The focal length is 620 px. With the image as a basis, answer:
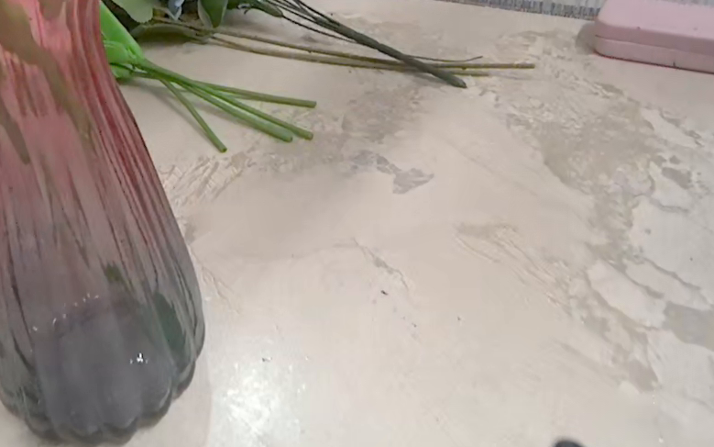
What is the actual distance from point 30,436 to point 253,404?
0.106 m

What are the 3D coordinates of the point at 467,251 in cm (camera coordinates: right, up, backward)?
(6.1, -1.2, -39.2)

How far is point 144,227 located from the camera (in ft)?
0.819

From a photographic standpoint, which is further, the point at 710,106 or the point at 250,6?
the point at 250,6

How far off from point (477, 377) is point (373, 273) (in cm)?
8.0

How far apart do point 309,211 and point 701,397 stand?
218 millimetres

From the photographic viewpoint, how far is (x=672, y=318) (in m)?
0.360

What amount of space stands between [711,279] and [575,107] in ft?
0.581

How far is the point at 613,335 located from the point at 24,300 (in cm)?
28.2

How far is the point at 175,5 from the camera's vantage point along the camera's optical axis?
0.600 metres

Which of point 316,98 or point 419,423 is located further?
point 316,98

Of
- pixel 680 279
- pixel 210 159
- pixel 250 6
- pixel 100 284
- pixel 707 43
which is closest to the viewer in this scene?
pixel 100 284

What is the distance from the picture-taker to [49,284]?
0.230m

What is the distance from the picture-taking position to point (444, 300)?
1.185 ft

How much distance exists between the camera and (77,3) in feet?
0.614

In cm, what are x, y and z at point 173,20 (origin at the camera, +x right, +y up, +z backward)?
(-19.3, 19.8, -60.2)

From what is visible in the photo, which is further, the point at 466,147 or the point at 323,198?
the point at 466,147

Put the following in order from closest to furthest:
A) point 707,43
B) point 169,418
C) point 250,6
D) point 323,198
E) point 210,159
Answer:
point 169,418
point 323,198
point 210,159
point 707,43
point 250,6

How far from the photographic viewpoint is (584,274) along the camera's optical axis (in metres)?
0.380

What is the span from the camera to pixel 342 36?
0.598 meters

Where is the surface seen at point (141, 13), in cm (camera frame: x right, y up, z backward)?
(-22.3, 20.2, -58.7)

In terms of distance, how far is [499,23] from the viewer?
643mm

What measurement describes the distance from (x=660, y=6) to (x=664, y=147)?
18.4 cm
